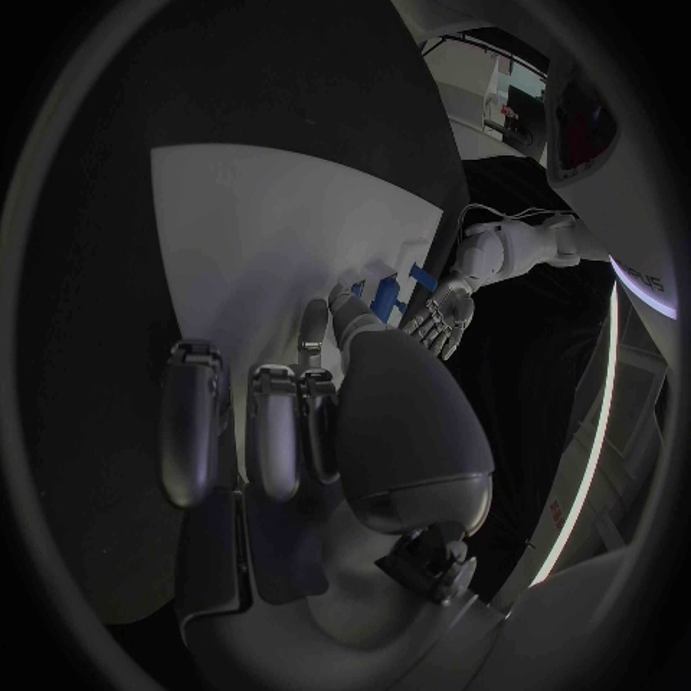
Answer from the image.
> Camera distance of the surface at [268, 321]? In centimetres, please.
Roughly 12.1 cm from the viewpoint.
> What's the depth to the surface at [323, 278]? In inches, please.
It's about 5.7 in away.
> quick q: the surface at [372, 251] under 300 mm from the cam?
Yes.
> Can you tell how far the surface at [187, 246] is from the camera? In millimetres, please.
The camera is 62 mm from the surface at [187, 246].
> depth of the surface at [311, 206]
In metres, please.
Depth: 0.104 m.
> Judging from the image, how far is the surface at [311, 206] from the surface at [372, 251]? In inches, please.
Straight line: 3.7 in.
